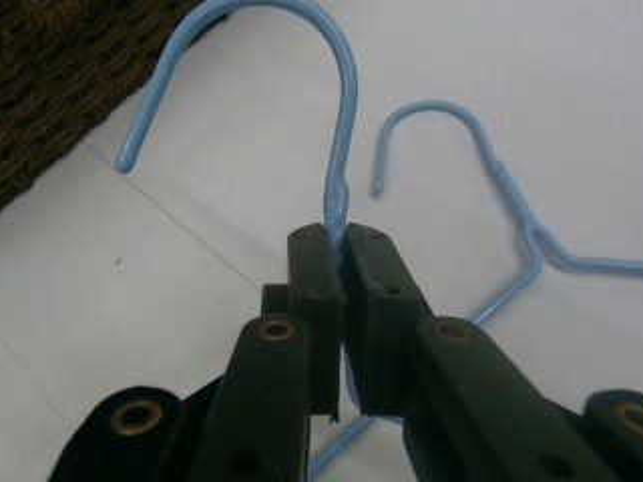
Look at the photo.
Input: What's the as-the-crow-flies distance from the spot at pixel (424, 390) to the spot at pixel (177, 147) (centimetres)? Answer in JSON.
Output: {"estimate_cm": 19.3}
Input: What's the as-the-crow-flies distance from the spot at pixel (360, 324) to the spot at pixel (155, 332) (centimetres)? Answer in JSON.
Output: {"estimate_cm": 13.1}
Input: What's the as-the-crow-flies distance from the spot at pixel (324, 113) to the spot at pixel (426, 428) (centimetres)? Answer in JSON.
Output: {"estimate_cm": 18.5}
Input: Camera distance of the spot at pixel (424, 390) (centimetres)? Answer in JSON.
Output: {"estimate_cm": 7.0}
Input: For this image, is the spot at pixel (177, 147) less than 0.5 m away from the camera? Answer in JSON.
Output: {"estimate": true}
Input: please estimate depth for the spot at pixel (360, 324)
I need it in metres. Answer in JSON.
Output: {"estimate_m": 0.081}
